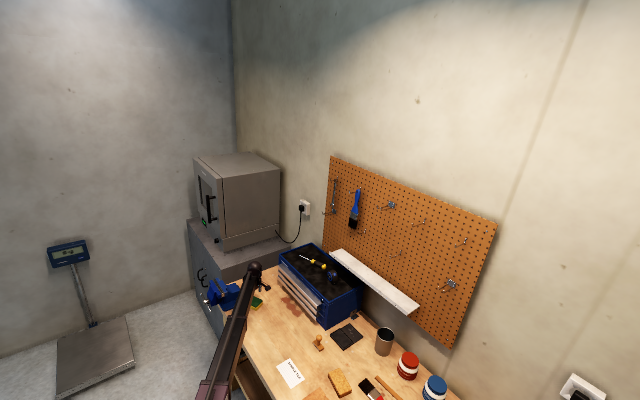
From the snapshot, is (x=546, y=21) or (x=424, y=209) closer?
(x=546, y=21)

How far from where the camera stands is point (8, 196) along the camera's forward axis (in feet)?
6.149

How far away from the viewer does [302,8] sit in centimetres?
159.8

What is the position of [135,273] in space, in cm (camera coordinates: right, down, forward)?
(-162.1, 64.6, 256.0)

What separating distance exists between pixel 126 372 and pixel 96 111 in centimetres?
189.2

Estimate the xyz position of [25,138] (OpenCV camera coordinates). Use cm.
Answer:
(-184.3, -38.5, 182.3)

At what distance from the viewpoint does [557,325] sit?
933mm

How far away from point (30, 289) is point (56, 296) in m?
0.171

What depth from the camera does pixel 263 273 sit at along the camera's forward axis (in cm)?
195.0

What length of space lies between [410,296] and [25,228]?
99.30 inches

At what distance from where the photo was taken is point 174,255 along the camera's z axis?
272.1 cm

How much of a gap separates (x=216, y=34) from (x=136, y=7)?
0.530 m

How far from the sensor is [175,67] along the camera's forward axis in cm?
217.2

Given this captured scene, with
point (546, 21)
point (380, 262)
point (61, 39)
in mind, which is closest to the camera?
point (546, 21)

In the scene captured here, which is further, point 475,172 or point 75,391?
point 75,391

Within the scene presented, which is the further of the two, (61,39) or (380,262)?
(61,39)

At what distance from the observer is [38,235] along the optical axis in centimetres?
204.3

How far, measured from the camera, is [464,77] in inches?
39.61

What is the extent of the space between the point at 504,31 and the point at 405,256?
0.912 metres

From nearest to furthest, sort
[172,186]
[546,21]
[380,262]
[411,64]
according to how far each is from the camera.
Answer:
[546,21]
[411,64]
[380,262]
[172,186]

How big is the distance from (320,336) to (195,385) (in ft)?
4.304

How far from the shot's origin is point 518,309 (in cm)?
101.8

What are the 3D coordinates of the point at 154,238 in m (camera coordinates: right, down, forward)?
(-1.447, 0.337, 2.548)
